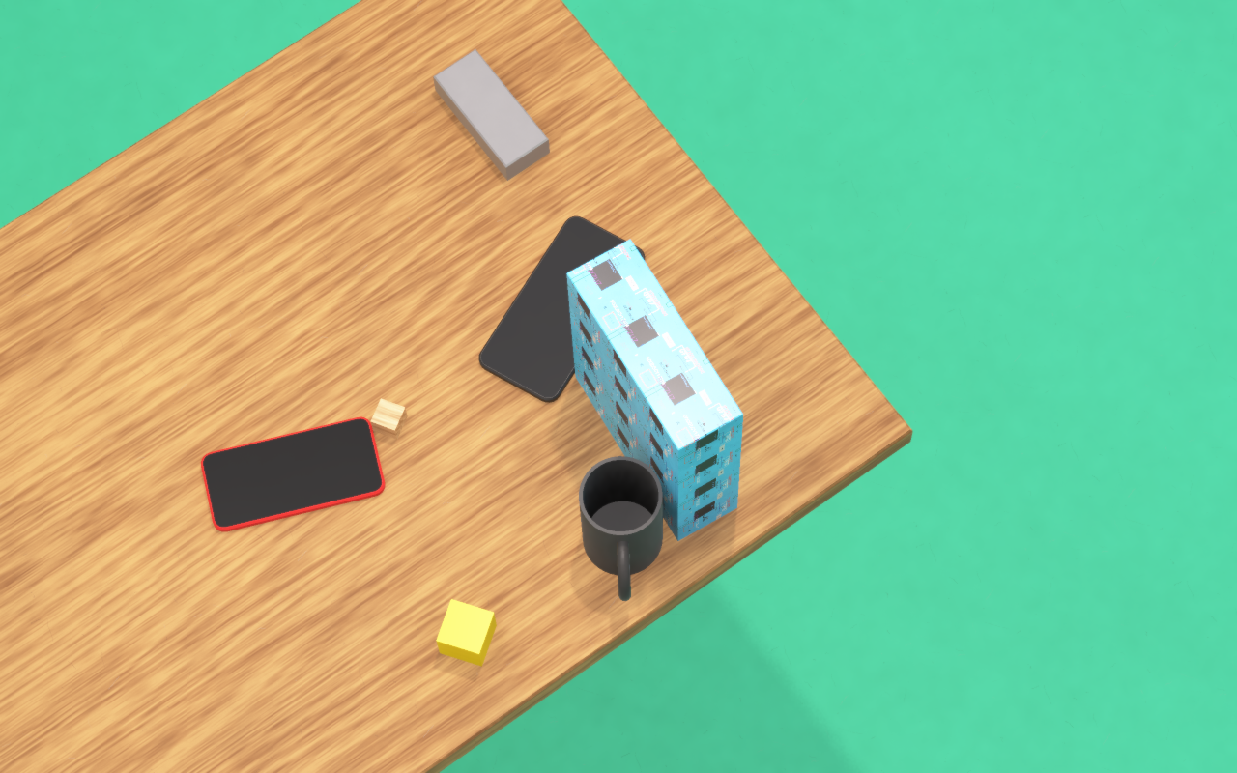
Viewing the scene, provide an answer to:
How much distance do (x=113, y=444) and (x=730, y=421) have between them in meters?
0.555

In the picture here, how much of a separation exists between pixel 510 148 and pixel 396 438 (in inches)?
10.66

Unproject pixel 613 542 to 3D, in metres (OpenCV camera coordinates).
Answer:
(-0.004, 0.123, 2.258)

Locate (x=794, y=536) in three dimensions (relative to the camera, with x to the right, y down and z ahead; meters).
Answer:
(0.190, 0.161, 3.087)

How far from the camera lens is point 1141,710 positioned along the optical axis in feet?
9.878

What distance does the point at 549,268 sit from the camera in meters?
2.427

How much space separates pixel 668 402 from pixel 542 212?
0.354 meters

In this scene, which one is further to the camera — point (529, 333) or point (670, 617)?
point (670, 617)

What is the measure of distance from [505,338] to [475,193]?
0.462 ft

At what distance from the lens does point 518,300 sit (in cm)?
241.7

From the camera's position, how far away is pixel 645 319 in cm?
218.2

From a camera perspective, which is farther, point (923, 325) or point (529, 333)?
point (923, 325)

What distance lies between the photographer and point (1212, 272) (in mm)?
3191

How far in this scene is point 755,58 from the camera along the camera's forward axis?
10.820ft

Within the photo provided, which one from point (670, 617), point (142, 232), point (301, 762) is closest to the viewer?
point (301, 762)

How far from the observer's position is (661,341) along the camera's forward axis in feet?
7.135

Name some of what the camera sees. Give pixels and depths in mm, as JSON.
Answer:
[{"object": "cube", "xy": [466, 632], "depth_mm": 2283}, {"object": "box", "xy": [655, 387], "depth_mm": 2161}]

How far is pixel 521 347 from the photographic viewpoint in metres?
2.401
